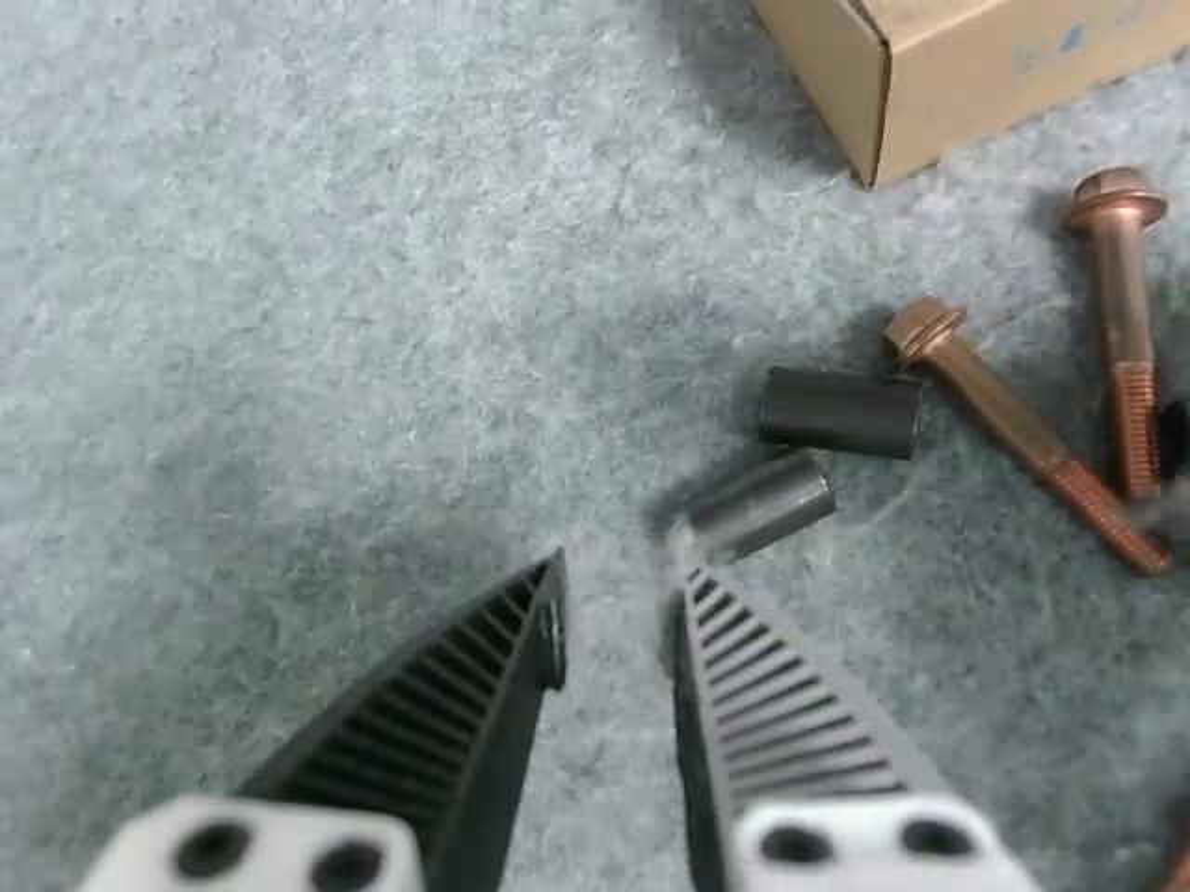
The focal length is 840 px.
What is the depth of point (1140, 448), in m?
0.174
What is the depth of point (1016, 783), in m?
0.167
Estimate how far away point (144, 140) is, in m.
0.280
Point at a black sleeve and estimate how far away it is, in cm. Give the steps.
Pixel: (759, 508)
Edges: (698, 538), (823, 476)
Size in the image = sqrt((823 - 698)^2 + (538 - 476)^2) = 140 px
Actual size ≈ 3.0 cm
Depth = focal length * actual size / size in the image = 840 * 3.0 / 140 = 18.0 cm
